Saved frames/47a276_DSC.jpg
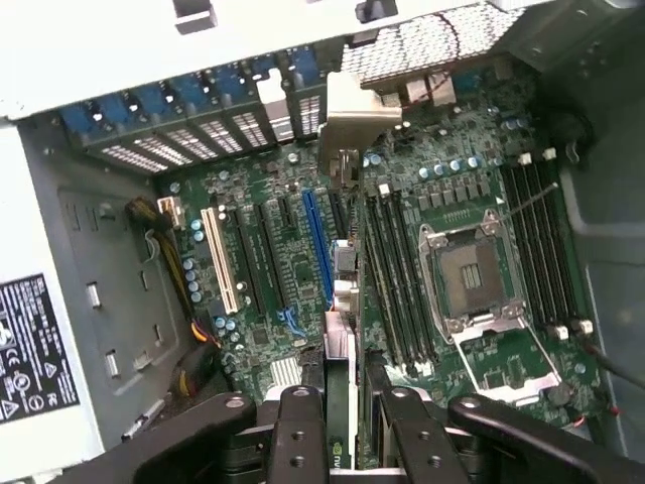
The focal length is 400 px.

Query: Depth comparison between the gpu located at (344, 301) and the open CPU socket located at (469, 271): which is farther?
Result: open CPU socket
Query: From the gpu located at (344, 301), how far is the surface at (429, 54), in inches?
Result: 8.0
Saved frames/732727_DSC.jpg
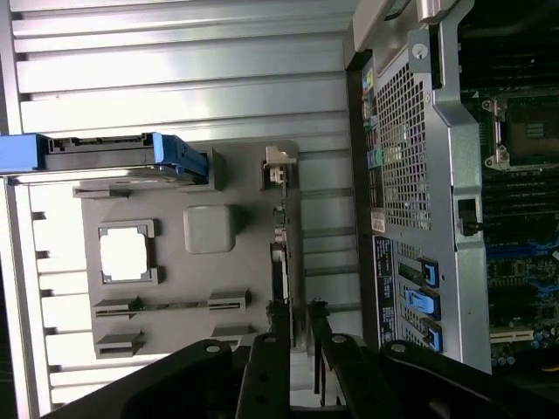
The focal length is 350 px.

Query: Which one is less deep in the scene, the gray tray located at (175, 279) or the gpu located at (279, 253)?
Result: gpu
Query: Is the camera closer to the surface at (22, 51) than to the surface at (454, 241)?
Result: No.
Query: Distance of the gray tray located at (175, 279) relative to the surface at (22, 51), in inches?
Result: 11.1
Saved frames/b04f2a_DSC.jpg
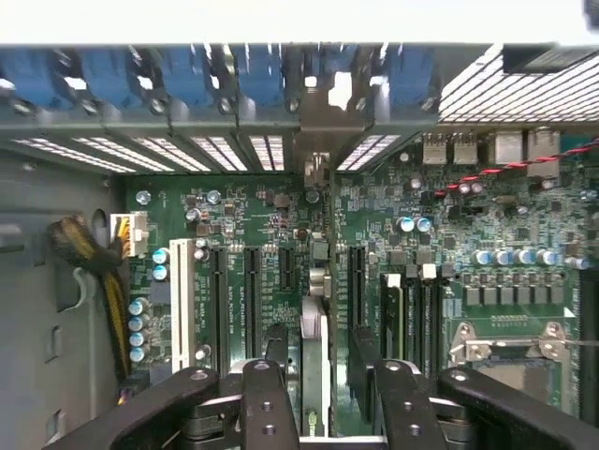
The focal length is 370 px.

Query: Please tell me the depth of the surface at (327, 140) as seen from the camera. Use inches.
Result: 5.2
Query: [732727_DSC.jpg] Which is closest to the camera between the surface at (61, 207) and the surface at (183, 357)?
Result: surface at (183, 357)
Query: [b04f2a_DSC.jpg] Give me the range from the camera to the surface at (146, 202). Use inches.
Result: 8.7
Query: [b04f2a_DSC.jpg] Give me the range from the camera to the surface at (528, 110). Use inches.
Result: 6.5
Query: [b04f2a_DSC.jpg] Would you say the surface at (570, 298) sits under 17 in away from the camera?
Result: Yes.
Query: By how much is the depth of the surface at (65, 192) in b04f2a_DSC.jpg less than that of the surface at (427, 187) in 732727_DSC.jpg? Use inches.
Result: 1.7
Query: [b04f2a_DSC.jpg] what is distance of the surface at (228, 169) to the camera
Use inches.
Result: 8.1
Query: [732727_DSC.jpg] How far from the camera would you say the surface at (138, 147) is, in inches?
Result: 7.7
